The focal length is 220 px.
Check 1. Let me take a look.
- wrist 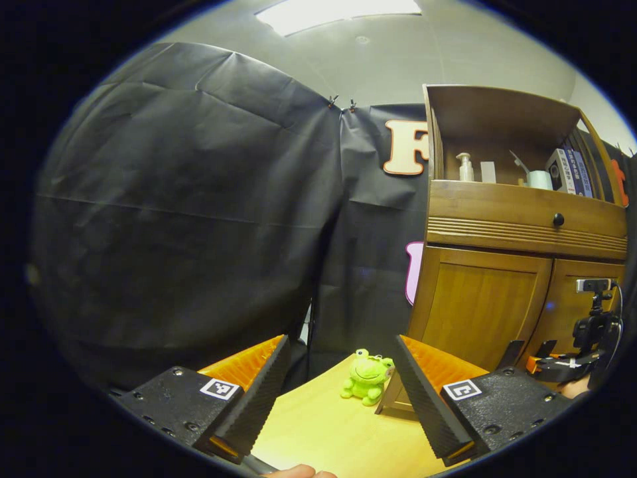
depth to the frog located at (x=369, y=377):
0.489m
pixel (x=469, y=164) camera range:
0.526m
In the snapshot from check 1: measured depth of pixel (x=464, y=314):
0.320m
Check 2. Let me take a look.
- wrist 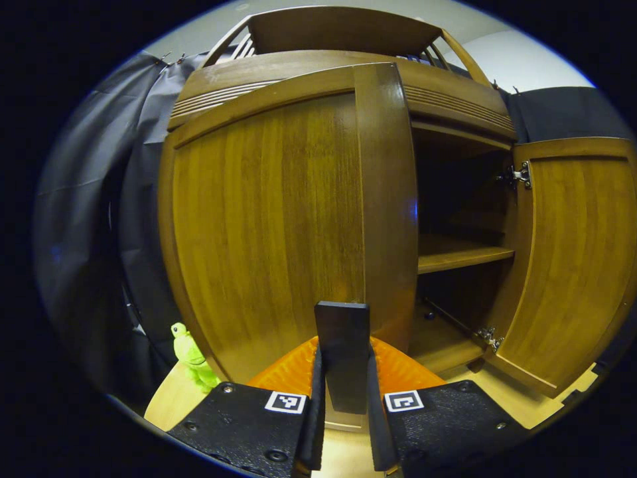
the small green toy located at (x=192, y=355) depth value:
0.330m
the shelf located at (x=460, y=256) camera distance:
0.266m
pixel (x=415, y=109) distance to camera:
0.194m
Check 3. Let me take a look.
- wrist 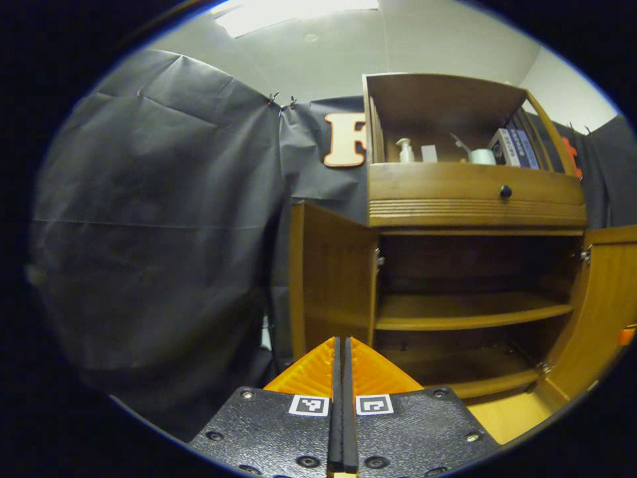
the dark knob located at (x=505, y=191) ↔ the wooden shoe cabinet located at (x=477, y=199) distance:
0.068m
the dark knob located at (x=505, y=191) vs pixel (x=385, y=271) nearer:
The dark knob located at (x=505, y=191)
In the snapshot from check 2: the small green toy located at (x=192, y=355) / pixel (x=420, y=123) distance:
0.612m
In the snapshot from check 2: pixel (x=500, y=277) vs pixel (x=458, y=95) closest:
Pixel (x=458, y=95)
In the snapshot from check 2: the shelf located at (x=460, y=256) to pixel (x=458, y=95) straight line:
0.285m
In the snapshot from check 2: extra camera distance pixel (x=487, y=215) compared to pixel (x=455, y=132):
0.111m
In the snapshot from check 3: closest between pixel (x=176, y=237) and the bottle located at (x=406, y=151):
Pixel (x=176, y=237)
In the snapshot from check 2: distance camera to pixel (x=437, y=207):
0.522m
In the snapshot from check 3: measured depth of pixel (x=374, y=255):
0.373m
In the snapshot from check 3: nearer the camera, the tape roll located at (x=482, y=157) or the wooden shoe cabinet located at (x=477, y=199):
The wooden shoe cabinet
